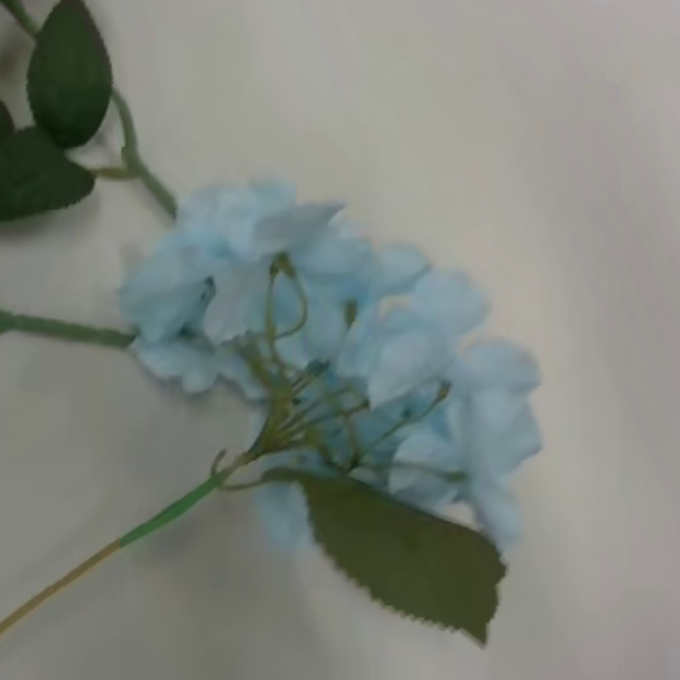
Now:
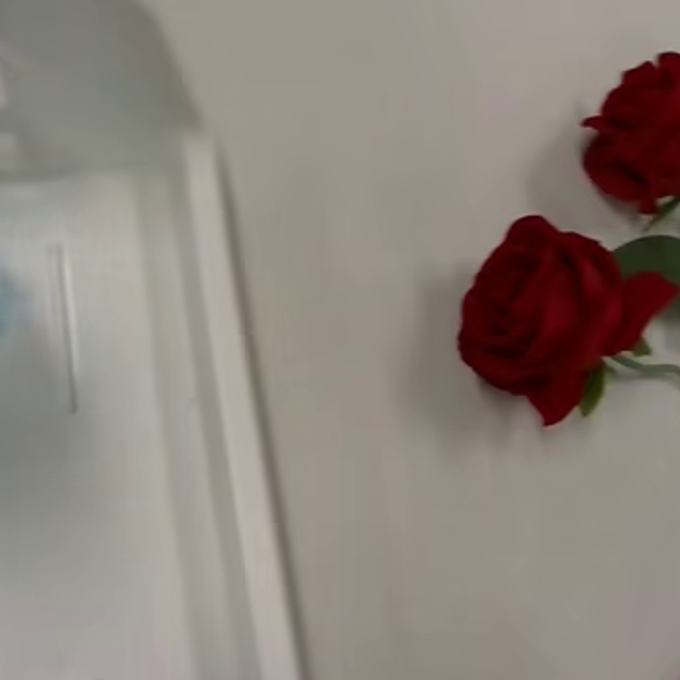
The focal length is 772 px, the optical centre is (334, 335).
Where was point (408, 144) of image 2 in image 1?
out of view
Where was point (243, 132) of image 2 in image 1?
out of view
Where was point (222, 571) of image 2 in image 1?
out of view
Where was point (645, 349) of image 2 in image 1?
out of view
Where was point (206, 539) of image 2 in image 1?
out of view
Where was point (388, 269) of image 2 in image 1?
out of view
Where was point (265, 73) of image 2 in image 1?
out of view
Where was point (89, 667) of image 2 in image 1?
out of view
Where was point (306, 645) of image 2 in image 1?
out of view
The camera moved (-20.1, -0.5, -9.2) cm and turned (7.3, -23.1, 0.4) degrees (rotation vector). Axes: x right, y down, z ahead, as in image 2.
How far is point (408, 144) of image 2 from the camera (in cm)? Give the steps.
Match in image 1: out of view, so can't triangulate
Depth by eye ≈ 40.8 cm
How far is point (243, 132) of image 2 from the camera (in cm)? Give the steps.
Match in image 1: out of view, so can't triangulate
Depth by eye ≈ 38.6 cm
